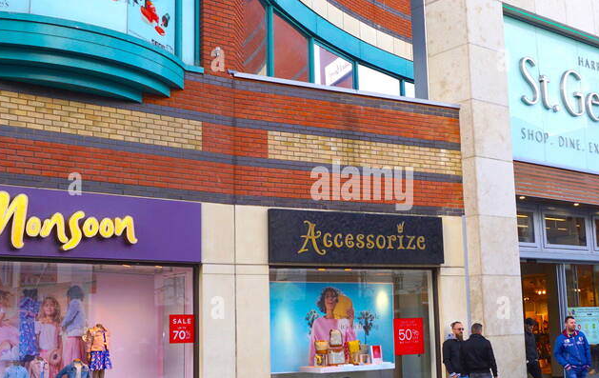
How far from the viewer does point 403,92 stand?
61.5ft

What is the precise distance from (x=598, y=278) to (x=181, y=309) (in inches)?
407

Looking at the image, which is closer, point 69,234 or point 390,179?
point 69,234

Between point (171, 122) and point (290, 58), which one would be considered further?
point (290, 58)

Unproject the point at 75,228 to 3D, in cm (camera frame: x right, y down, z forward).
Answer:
(-292, 54, 956)

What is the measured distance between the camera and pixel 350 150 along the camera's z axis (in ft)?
39.9

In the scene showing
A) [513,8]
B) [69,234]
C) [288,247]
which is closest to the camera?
[69,234]

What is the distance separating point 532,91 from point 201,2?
7042 millimetres

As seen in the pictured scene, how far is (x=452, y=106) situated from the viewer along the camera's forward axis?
43.4 ft

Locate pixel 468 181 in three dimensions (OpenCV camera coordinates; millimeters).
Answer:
(3144, -140, 12918)

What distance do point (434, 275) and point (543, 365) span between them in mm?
7633

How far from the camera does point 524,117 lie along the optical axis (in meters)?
14.1

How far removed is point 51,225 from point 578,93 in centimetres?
1134

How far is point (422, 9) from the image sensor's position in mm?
14249

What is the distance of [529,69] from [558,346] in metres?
5.68

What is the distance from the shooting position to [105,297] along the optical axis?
33.7 feet

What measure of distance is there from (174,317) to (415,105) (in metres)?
5.83

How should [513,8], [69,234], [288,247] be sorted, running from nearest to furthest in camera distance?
1. [69,234]
2. [288,247]
3. [513,8]

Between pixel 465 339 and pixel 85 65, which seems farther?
pixel 465 339

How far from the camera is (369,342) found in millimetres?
12207

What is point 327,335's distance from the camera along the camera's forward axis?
1182 cm

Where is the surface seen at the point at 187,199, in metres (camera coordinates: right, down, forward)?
(-1.64, 0.17, 10.61)

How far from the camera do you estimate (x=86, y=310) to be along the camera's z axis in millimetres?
10113
